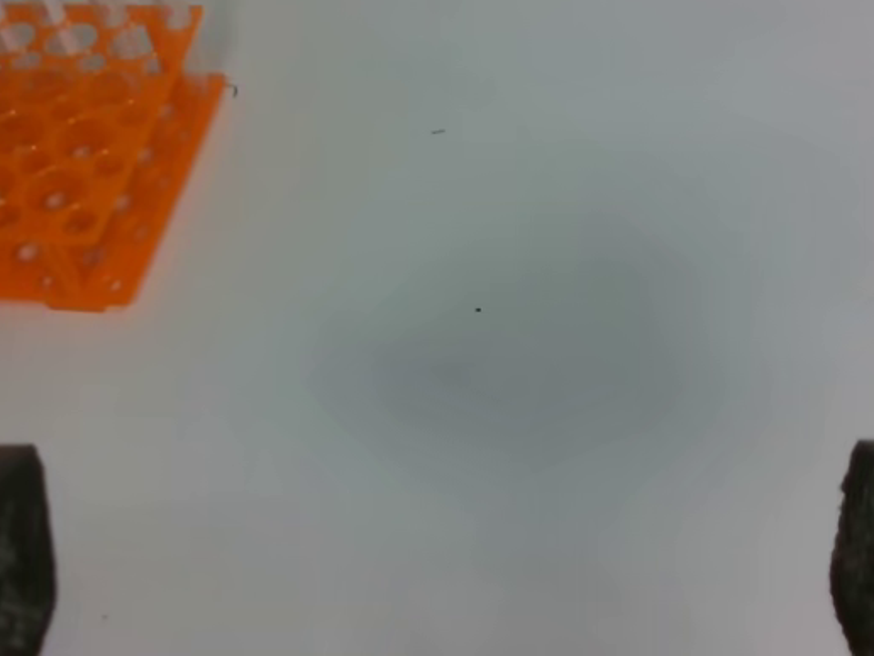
Input: How far forward must the end effector still travel before its fingertips draw even with the rack at (21,166)?
Output: Approx. 0.379 m.
Input: left or right to line up w/ the rack at (21,166)?
Output: Left.
